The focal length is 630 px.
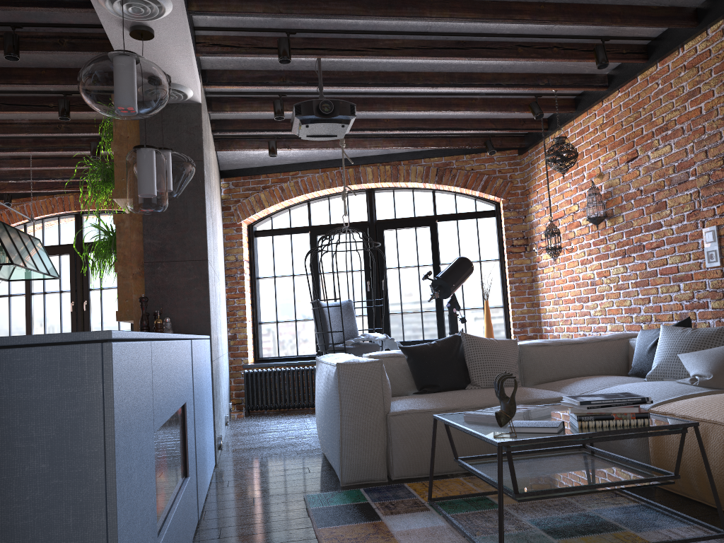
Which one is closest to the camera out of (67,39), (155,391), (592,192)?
(155,391)

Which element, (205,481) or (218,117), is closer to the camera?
(205,481)

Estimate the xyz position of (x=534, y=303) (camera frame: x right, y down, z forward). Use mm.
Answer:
(1810, 296, 6594)

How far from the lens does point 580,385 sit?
3.80 metres

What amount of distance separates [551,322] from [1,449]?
568 cm

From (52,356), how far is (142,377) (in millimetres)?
354

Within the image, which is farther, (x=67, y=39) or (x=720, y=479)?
(x=67, y=39)

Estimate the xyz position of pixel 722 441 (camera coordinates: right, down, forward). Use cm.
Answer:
(140, 65, 244)

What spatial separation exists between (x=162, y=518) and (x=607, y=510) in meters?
1.77

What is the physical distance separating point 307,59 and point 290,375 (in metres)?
3.42

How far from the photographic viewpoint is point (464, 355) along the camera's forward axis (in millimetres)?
4070

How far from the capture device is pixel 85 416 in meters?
1.19

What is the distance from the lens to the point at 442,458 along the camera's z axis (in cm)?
338

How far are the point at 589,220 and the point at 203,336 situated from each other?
11.0ft

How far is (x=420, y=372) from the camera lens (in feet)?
13.0

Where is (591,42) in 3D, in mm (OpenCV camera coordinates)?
(1615, -1644, 4415)

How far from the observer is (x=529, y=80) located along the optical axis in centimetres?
489

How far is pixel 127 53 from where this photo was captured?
2.49m

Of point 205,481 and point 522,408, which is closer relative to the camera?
point 522,408

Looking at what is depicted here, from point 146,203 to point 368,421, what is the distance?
1584mm

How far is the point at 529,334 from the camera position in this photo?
259 inches

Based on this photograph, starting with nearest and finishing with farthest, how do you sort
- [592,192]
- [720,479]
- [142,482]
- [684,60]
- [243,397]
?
[142,482]
[720,479]
[684,60]
[592,192]
[243,397]

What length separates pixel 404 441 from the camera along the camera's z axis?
3.35 metres
